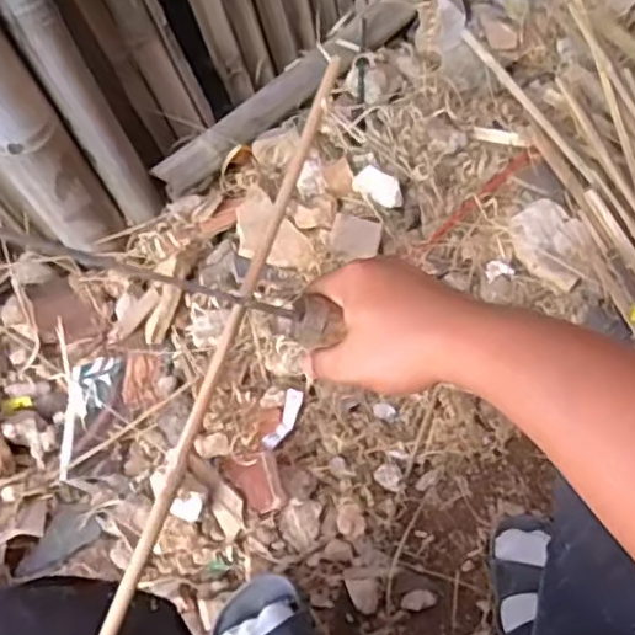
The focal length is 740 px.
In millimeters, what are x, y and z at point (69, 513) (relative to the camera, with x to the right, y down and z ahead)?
(-263, 210, 809)

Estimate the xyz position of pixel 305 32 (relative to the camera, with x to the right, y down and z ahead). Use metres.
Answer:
(-0.013, -0.373, 0.976)

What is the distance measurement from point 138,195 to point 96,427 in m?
0.274

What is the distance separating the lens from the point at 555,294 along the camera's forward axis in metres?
0.864

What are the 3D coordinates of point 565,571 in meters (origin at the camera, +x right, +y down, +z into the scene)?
(0.146, 0.149, 0.417)

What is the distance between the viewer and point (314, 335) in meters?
0.443

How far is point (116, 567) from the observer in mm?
794

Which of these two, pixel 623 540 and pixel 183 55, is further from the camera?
pixel 183 55

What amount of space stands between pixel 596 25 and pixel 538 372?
2.687ft

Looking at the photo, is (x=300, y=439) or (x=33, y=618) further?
(x=300, y=439)

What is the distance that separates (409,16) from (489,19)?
0.124 m

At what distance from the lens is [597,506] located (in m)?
0.353

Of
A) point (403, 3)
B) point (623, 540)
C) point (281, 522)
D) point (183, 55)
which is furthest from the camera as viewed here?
point (403, 3)

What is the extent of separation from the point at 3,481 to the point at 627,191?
773 mm

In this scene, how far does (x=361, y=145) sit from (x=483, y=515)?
1.561 ft

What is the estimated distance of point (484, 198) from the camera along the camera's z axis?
914 millimetres

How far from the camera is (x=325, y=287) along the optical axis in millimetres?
454

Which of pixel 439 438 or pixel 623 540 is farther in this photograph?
pixel 439 438

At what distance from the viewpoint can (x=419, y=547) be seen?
2.538 feet

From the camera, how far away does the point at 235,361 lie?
86.3 cm

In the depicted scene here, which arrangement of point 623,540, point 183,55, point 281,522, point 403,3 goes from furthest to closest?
point 403,3, point 183,55, point 281,522, point 623,540

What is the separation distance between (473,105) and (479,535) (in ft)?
1.877

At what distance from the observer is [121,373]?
84.8 cm
